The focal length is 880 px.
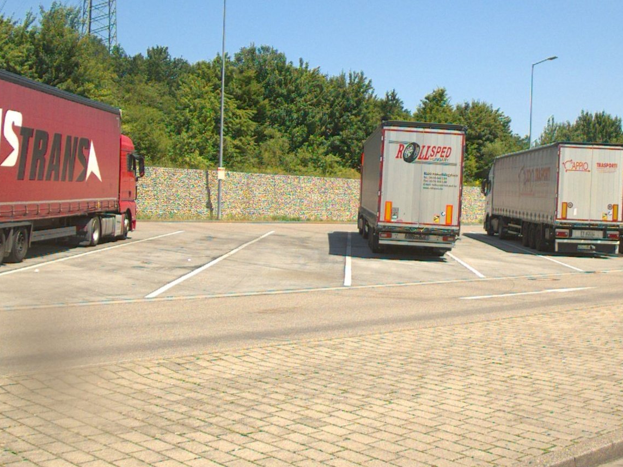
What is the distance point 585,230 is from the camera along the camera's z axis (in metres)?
31.8

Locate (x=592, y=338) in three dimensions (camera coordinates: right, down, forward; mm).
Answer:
(3220, 1153, 9918)

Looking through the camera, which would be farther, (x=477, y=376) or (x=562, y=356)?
(x=562, y=356)

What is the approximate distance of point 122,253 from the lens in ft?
80.7

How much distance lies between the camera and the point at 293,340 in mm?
9917

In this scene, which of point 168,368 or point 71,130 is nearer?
point 168,368

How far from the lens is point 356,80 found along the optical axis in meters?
62.6

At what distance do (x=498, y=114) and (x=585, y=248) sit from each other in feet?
132

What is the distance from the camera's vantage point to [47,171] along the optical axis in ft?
71.8

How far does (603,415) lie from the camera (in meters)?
6.40

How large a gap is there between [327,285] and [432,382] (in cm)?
1150

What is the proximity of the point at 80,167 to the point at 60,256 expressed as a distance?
2.68 m

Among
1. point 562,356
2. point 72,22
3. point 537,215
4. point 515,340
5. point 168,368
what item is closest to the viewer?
point 168,368

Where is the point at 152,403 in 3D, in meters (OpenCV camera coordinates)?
(-1.13, 1.16, 6.37)

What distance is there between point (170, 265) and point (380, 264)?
6119 millimetres

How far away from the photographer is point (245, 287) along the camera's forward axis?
17718 mm

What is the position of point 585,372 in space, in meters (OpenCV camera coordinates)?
(2.53, 1.22, 7.98)

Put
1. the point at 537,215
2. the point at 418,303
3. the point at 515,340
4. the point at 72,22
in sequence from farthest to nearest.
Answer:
the point at 72,22
the point at 537,215
the point at 418,303
the point at 515,340

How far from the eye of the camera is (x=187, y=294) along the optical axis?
16.4 m

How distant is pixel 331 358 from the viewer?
8468 millimetres

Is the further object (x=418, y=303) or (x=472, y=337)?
(x=418, y=303)

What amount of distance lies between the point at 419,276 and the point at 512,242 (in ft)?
60.1

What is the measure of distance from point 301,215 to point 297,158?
515 cm
